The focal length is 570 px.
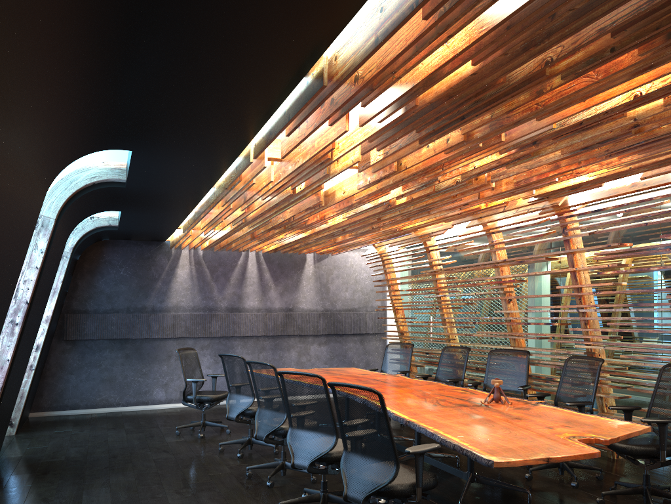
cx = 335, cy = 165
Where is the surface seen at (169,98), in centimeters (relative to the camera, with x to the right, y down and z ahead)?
(-113, -46, 391)

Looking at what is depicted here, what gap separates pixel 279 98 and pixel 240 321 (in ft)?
26.9

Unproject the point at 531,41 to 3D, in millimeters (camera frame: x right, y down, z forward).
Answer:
(993, -632, 2918)

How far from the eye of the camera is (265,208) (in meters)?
7.07

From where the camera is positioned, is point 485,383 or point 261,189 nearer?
point 261,189

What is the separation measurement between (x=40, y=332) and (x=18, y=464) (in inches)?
93.8

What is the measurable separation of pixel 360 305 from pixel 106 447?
20.0 ft

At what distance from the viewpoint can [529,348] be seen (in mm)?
7273

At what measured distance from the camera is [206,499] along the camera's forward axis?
198 inches

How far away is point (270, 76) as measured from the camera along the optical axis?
3.61 m

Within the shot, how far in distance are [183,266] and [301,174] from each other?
6.50 meters

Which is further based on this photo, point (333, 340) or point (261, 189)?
point (333, 340)

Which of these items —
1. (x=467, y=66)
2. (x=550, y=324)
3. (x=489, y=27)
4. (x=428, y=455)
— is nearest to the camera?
(x=489, y=27)

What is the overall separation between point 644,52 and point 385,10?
136 cm

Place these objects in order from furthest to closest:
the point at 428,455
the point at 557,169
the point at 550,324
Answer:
the point at 550,324 > the point at 428,455 > the point at 557,169

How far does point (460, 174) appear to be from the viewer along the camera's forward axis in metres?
5.38

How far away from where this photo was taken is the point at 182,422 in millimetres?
8944

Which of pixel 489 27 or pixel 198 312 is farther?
pixel 198 312

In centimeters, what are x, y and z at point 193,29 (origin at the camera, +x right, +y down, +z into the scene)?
(-75, -72, 305)

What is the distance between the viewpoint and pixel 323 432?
458 cm

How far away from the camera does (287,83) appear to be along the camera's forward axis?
146 inches

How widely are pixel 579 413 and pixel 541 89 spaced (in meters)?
2.98

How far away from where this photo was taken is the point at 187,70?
3511mm
